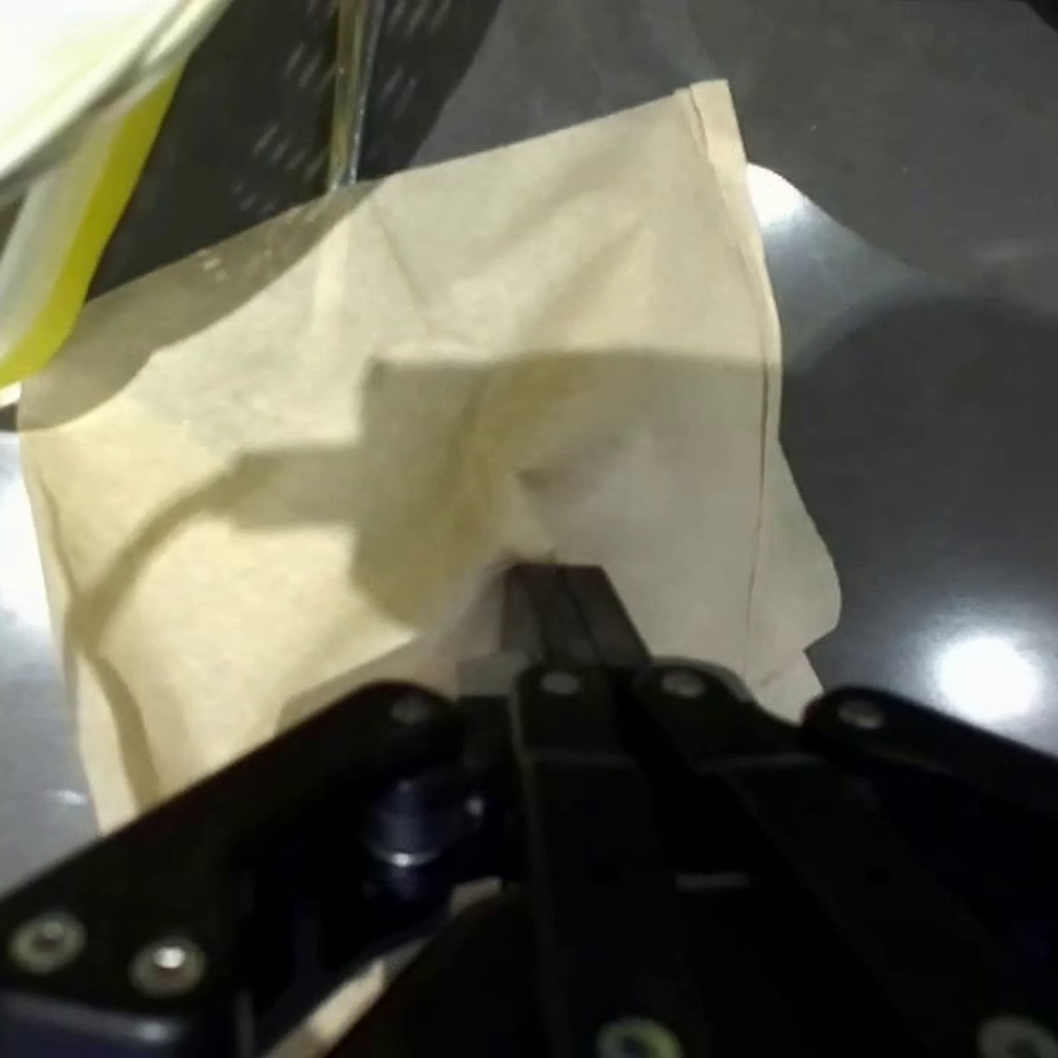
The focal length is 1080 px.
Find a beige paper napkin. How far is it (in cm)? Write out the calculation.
Location: (438, 387)
Endpoints: (44, 552), (778, 393)
Size in pixels = √((778 - 44)² + (552 - 393)²) = 751 px
True size ≈ 15.6 cm
Distance from the camera = focal length · true size / size in pixels = 1080 · 15.6 / 751 = 22.4 cm
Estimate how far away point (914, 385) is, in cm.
23.9
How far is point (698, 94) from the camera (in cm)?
23.3
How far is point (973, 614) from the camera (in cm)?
24.1
